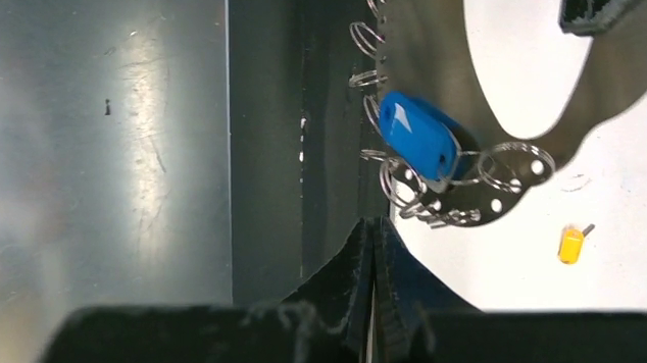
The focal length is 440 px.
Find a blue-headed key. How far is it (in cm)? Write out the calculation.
Location: (418, 138)
Edges: (401, 155), (438, 119)
Apparent size = sqrt((438 - 401)^2 + (155 - 119)^2) = 52 px
True size ≈ 2.0 cm
Distance = focal length * true size / apparent size = 440 * 2.0 / 52 = 16.9 cm
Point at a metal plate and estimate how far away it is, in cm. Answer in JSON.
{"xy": [87, 125], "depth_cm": 37.5}
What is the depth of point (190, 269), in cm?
42.4
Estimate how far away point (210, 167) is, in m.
0.41
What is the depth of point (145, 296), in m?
0.42
